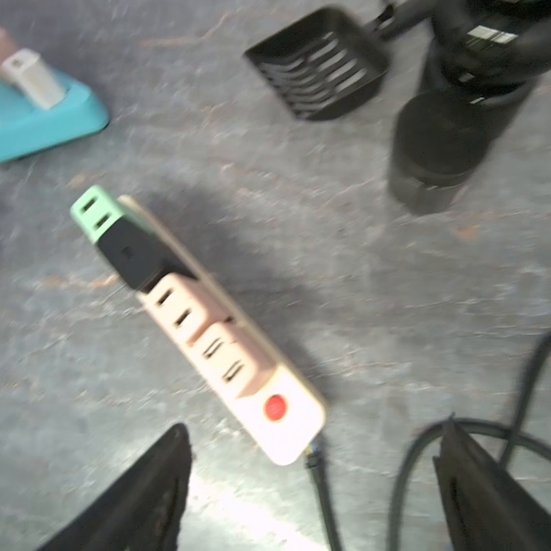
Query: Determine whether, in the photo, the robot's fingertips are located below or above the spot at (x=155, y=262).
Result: below
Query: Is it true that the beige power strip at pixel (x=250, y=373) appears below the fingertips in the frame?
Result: no
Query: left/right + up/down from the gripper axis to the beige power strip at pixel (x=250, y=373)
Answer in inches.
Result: 1.4 in to the left, 1.7 in down
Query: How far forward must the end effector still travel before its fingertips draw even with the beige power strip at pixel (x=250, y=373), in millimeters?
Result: 73 mm
